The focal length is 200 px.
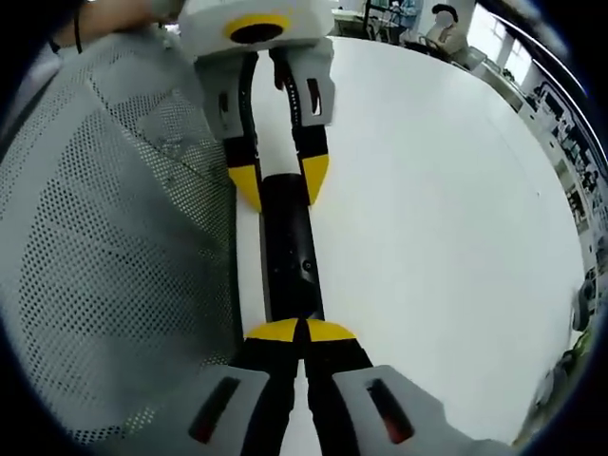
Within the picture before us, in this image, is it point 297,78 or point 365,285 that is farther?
point 365,285

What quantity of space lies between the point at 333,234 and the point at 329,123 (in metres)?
0.089

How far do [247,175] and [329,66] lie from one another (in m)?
0.101

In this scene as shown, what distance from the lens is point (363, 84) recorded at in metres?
0.277

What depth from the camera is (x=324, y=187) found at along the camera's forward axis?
0.186 meters

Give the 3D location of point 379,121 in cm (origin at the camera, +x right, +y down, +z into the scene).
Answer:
(10.6, -14.6, 23.0)

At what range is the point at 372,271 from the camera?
0.506 ft

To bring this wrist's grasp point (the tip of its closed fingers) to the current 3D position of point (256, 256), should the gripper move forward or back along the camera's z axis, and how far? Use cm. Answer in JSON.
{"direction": "forward", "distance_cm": 3.3}

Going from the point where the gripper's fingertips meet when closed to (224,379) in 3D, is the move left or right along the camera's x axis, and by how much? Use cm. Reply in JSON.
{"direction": "left", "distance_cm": 3.8}

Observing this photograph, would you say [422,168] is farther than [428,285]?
Yes

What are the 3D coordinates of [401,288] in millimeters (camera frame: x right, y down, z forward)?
(83, 50, 147)

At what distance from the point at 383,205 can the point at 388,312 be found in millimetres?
97

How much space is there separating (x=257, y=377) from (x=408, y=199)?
19.3 cm

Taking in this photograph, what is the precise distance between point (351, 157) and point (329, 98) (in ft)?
0.303

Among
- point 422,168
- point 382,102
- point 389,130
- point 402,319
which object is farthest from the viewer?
point 382,102

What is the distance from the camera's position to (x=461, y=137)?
23.0cm

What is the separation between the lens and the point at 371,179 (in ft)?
0.623

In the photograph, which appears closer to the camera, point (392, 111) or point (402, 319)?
point (402, 319)

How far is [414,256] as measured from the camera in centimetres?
15.8

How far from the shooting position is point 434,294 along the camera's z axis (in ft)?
0.467

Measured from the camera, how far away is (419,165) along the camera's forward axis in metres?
0.199

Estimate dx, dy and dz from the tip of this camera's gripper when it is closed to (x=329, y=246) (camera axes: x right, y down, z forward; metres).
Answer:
(0.011, -0.040, 0.036)

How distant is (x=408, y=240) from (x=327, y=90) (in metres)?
0.141

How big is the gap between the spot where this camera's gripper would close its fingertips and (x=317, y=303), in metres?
0.012

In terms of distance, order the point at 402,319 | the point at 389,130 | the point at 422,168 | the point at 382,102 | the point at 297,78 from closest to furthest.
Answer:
1. the point at 297,78
2. the point at 402,319
3. the point at 422,168
4. the point at 389,130
5. the point at 382,102

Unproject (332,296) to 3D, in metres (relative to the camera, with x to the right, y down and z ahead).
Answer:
(0.023, 0.053, 0.147)

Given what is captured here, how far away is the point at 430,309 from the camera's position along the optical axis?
13.8cm
